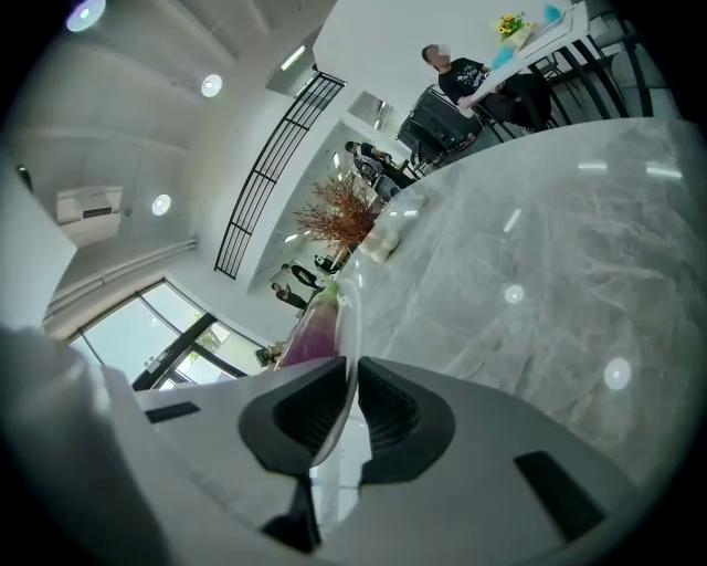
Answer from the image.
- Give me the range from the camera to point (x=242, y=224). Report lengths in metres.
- About 3.99 m.
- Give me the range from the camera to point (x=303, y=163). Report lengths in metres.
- About 3.44 m.
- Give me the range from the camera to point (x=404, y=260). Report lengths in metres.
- About 0.34 m.
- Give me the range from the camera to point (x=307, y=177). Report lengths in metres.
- About 3.83 m.
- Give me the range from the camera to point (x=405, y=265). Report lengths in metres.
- About 0.32 m.
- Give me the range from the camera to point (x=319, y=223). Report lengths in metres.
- About 0.40 m.
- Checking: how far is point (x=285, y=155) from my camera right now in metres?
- About 3.42 m.
